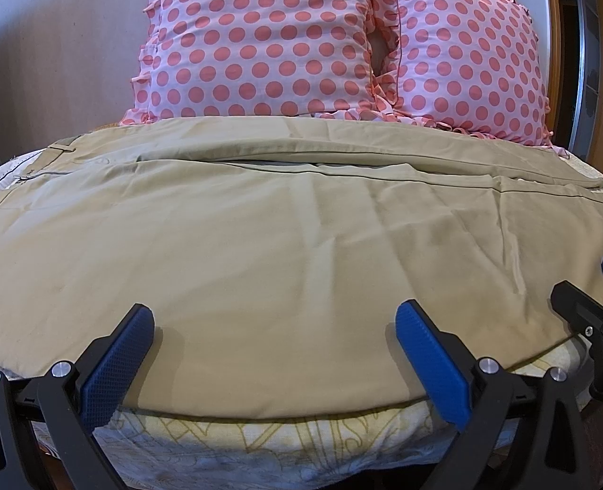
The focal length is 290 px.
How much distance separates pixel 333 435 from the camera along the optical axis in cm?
8.0

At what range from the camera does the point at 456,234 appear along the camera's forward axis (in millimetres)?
169

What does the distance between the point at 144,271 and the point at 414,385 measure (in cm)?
13.5

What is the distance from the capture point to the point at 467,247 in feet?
0.519

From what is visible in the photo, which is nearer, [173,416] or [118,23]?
[173,416]

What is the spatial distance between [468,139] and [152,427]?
0.450m

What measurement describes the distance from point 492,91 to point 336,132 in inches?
13.67

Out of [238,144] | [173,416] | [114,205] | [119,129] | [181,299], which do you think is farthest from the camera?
[119,129]

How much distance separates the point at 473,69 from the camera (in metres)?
0.389

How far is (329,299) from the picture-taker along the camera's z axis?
127 millimetres

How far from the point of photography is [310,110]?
17.17 inches

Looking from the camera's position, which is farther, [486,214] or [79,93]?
[79,93]

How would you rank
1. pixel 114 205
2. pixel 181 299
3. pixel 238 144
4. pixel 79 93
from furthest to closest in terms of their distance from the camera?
pixel 79 93 → pixel 238 144 → pixel 114 205 → pixel 181 299

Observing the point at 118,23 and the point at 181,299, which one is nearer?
the point at 181,299

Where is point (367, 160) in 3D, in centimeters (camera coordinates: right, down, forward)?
(6.3, -7.8, 26.1)

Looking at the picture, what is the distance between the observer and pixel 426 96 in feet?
1.433

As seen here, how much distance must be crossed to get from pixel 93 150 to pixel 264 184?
258 mm

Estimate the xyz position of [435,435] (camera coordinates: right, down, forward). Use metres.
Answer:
(0.050, 0.070, 0.082)

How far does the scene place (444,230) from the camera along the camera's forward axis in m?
0.172

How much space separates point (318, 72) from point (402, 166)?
26.6 cm

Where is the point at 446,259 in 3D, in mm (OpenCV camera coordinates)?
(82, 9, 149)

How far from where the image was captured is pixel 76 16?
367mm

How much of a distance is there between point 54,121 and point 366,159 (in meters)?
0.793
